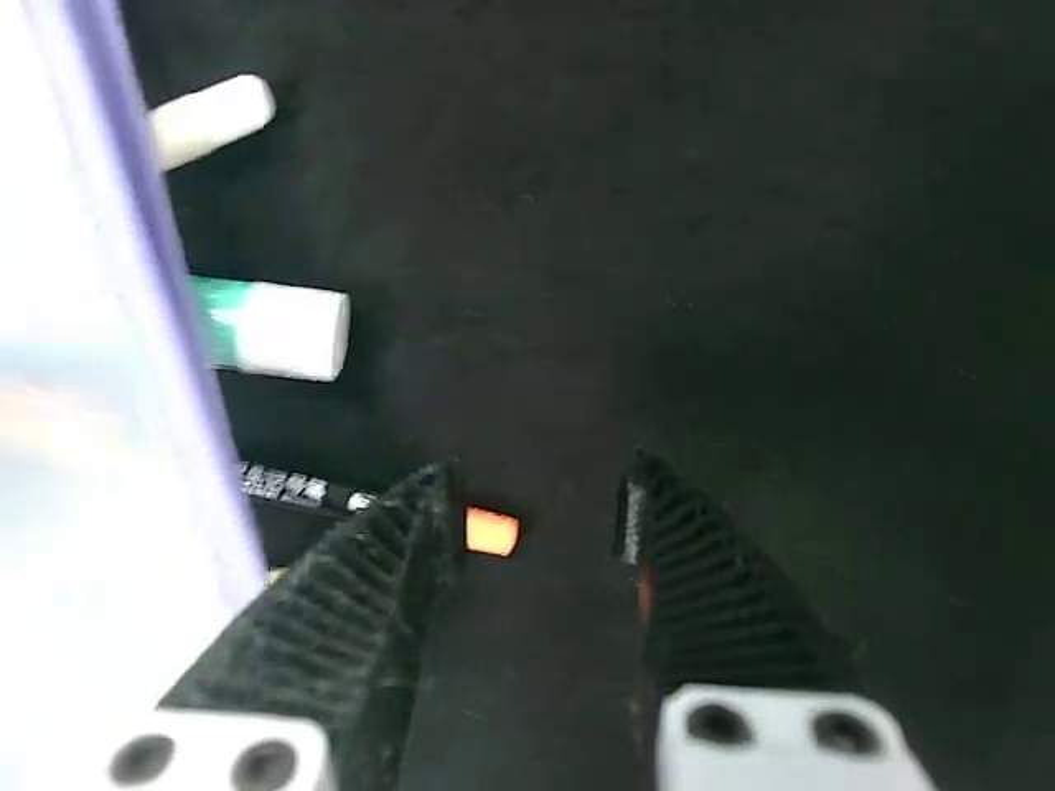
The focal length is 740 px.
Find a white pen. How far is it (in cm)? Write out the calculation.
Location: (211, 121)
Endpoints: (155, 142), (273, 95)
Size in the image = sqrt((273 - 155)^2 + (142 - 95)^2) = 127 px
Physical size ≈ 2.9 cm
Distance = focal length * physical size / size in the image = 740 * 2.9 / 127 = 16.9 cm
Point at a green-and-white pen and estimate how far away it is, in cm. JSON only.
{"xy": [272, 327], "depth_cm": 17.6}
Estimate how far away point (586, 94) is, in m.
0.18
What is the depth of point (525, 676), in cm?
20.5
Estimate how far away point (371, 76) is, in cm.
17.6
